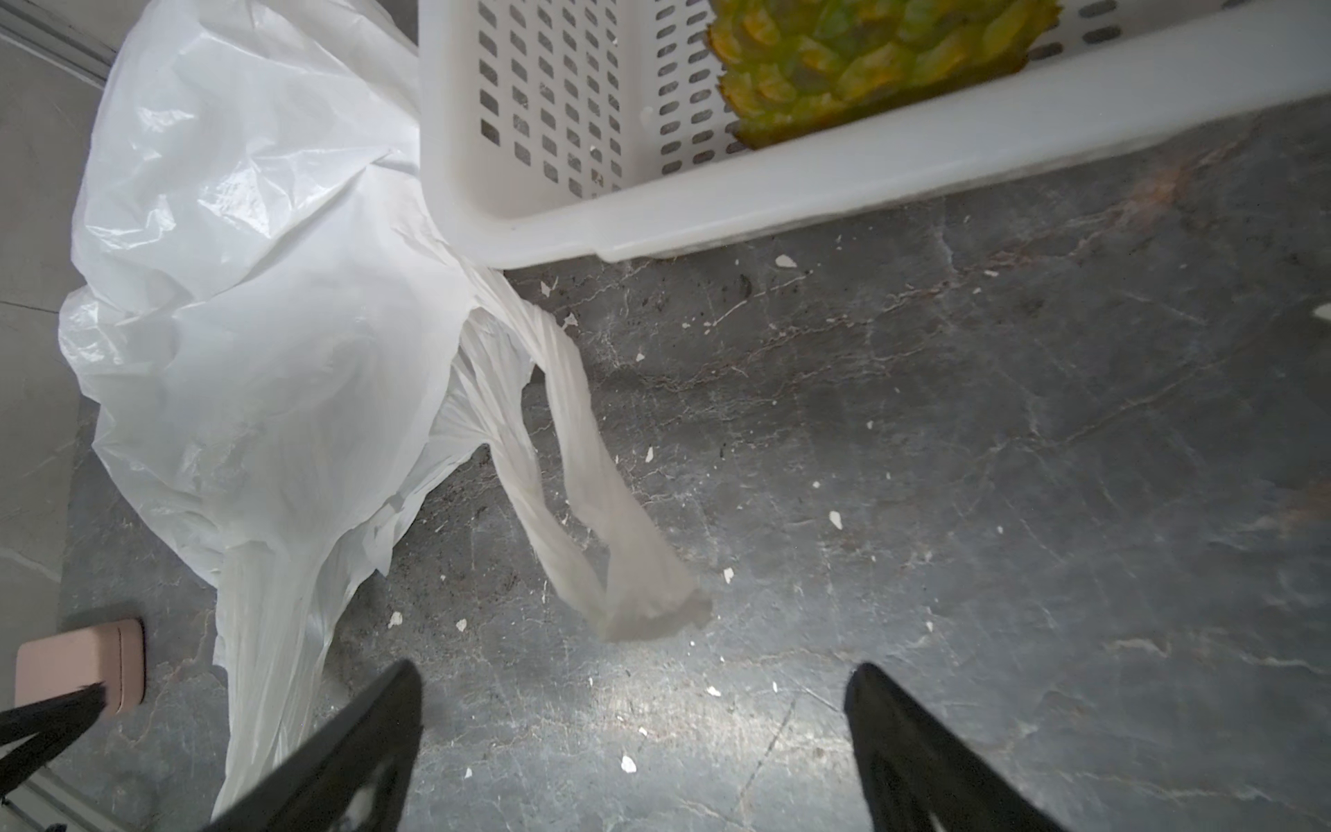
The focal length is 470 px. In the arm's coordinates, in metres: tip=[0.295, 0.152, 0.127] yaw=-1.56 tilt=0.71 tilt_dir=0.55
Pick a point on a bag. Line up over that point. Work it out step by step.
Bag: at (251, 287)
Where the gripper would land: (752, 576)
Offset right in the image ≈ -0.301 m
Offset up in the image ≈ 0.148 m
Image right, in the arm's axes = (cos(yaw), sin(yaw)) = (cos(-1.56), sin(-1.56)) = (0.011, -1.000)
Image up, in the arm's axes = (-sin(yaw), cos(yaw)) = (1.000, 0.011)
Move = offset right × image right + offset up × image up = -0.301 × (0.011, -1.000) + 0.148 × (1.000, 0.011) = (0.145, 0.303) m
Goal = tip + move = (0.295, 0.152) + (0.145, 0.303) = (0.440, 0.455) m
Length of the move = √(0.145² + 0.303²) = 0.336 m
Lined up before the move (within 0.02 m)? 0.336 ≥ 0.02, so no
